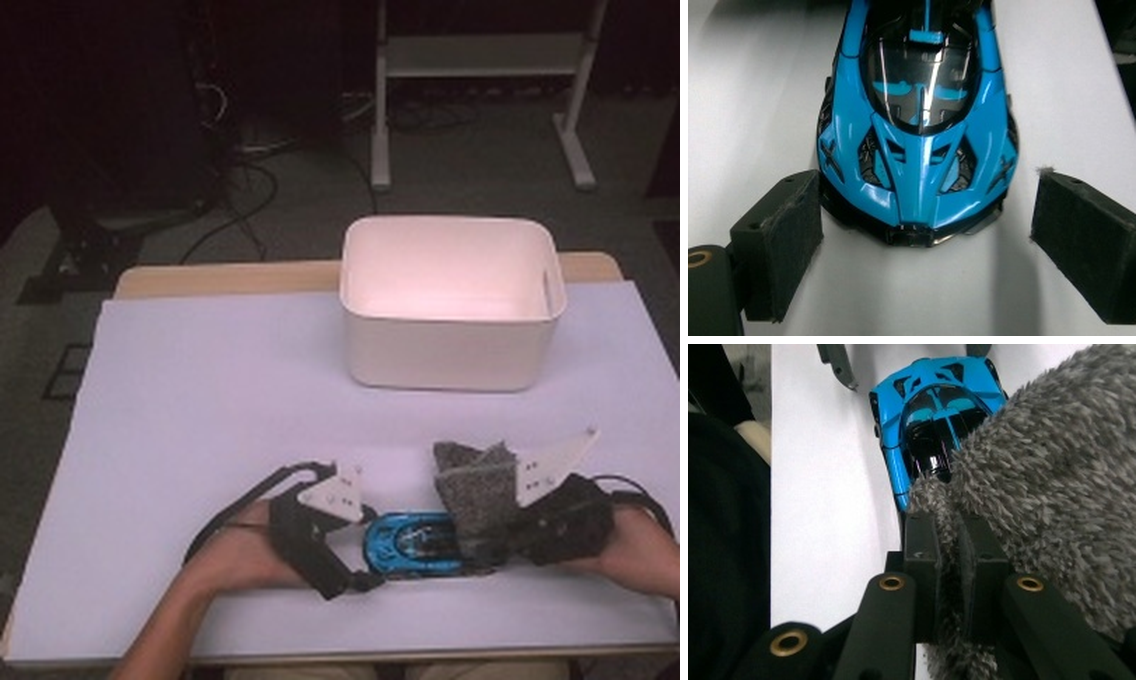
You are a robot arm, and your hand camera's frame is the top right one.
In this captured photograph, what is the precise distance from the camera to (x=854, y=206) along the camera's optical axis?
89 mm

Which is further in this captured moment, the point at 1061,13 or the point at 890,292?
the point at 1061,13

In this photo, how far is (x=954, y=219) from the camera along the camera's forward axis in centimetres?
8.9

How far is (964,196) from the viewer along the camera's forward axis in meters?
0.090

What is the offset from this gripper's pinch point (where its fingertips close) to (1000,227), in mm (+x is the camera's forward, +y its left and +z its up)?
(0, -28, -15)

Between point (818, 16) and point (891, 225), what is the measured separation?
0.123 metres

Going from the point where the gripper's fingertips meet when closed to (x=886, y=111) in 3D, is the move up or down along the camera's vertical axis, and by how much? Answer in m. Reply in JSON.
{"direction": "up", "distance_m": 0.025}

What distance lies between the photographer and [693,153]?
0.115 metres

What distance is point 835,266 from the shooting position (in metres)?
0.102

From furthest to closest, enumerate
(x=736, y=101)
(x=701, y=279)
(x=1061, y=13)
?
(x=1061, y=13) → (x=736, y=101) → (x=701, y=279)

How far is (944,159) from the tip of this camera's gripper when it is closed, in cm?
2.5

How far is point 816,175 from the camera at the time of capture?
0.090 meters

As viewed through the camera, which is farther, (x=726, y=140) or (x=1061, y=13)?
(x=1061, y=13)

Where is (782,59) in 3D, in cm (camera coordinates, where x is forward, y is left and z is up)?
(13.9, 6.1, 5.1)

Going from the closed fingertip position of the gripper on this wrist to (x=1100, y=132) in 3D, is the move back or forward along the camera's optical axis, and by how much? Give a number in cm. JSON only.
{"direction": "forward", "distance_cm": 2.5}

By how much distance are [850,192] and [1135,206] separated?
11.0cm

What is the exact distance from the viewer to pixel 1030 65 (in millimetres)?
153

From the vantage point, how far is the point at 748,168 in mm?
114

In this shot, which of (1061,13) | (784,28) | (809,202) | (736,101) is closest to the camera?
(809,202)

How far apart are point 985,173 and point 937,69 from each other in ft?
0.125

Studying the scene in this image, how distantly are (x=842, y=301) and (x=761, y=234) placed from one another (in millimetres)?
48

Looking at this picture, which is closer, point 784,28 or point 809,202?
point 809,202

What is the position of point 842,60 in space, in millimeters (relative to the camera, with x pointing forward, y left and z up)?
(100, 23, 35)

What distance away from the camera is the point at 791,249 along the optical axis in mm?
73

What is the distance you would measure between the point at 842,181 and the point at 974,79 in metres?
0.055

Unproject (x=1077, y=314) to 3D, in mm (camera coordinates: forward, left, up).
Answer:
(103, -55, -49)

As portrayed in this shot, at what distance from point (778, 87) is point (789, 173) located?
0.043 m
